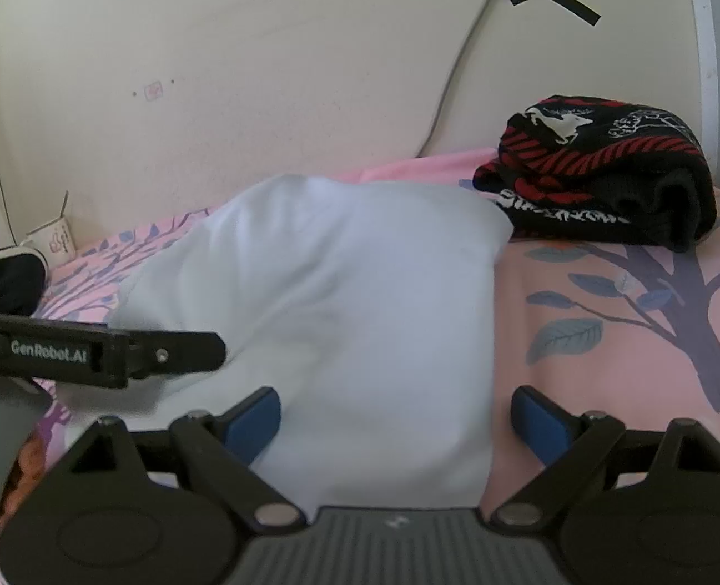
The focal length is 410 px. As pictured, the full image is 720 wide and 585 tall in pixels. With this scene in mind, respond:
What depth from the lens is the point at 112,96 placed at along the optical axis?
520mm

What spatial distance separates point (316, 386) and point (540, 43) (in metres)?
0.466

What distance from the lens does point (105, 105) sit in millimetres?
529

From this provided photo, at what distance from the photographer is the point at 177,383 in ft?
0.573

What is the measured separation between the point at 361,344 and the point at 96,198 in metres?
0.695

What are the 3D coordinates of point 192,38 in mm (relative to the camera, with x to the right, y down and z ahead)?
(-242, -349, 461)

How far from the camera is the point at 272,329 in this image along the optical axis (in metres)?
0.186

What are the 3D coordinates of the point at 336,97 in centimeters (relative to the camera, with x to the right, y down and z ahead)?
(-3.3, -24.3, 47.9)

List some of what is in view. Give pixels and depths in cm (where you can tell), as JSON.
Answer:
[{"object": "white cup", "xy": [55, 241], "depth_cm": 60.8}, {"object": "cable", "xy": [455, 65]}, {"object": "white garment", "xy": [343, 303], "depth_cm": 17.4}]

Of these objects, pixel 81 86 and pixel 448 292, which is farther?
pixel 81 86

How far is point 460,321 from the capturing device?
0.466 feet

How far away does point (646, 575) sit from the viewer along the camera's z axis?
0.113 ft

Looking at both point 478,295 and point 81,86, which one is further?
point 81,86

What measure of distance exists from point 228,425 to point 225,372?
0.283 ft

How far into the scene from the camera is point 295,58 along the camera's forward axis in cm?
46.0

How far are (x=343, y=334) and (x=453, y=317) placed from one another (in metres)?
0.045

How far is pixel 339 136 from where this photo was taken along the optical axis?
1.656ft

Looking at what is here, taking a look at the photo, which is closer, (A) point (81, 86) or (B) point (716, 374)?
(B) point (716, 374)
